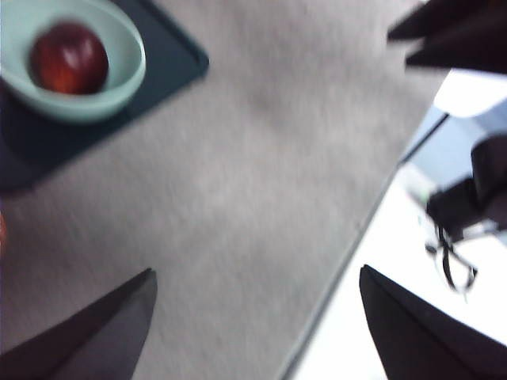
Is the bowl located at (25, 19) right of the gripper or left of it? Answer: left
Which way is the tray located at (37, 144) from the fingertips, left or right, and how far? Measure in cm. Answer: left: 19.0 cm
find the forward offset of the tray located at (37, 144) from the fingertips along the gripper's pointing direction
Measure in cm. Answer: about 19.8 cm
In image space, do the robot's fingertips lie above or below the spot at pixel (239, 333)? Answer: above
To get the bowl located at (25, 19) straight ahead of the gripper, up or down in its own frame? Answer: up
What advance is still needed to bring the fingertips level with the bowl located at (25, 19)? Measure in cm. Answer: about 24.7 cm
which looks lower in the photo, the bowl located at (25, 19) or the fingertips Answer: the fingertips
